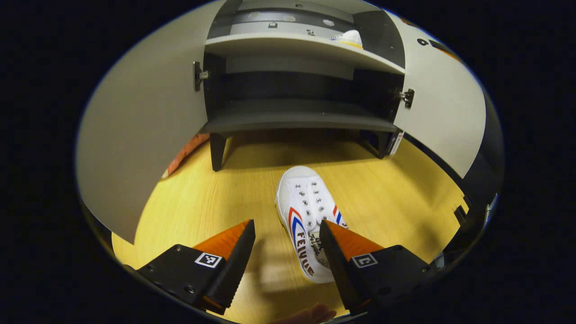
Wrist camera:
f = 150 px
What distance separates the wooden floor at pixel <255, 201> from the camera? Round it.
23cm.
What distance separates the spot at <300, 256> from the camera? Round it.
12cm.
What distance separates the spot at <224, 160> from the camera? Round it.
32cm.
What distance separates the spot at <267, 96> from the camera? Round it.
43cm.
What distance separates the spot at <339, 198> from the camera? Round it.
24cm.
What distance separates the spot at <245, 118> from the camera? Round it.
24cm.
